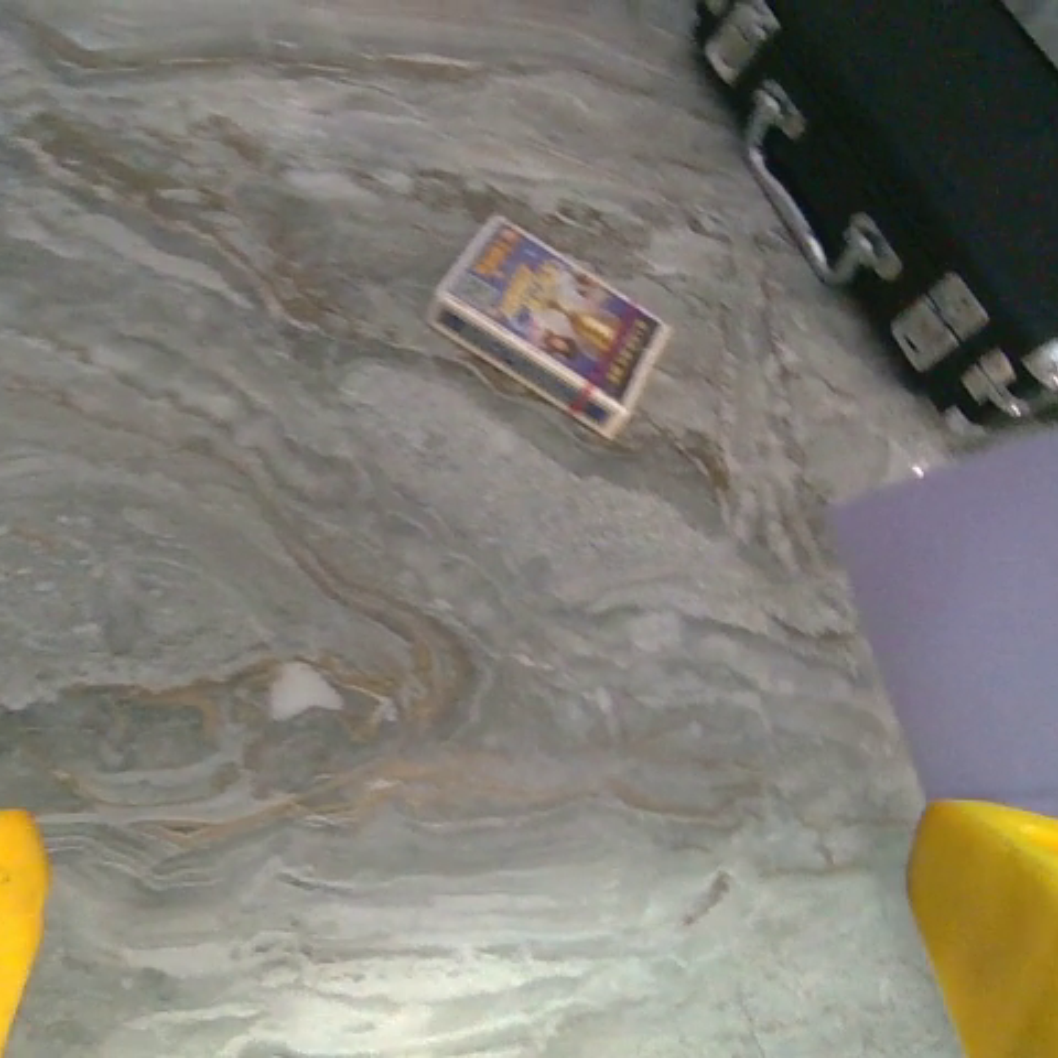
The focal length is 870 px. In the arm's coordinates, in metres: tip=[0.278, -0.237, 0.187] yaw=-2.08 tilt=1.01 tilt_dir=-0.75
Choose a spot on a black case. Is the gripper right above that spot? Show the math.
Black case: at (946, 181)
Where the gripper would land: (253, 955)
Gap right in the image ≈ 0.272 m
Gap up in the image ≈ 0.329 m
Image right, in the arm's axes = (cos(yaw), sin(yaw)) = (cos(-2.08), sin(-2.08)) = (-0.487, -0.873)
Image up, in the arm's axes = (-sin(yaw), cos(yaw)) = (0.873, -0.487)
Move = gap right × image right + gap up × image up = 0.272 × (-0.487, -0.873) + 0.329 × (0.873, -0.487) = (0.155, -0.398) m
New position = tip + move = (0.278, -0.237) + (0.155, -0.398) = (0.433, -0.635) m
Distance to move = √(0.155² + (-0.398)²) = 0.427 m
Lined up (within 0.02 m)? 0.427 ≥ 0.02, so no
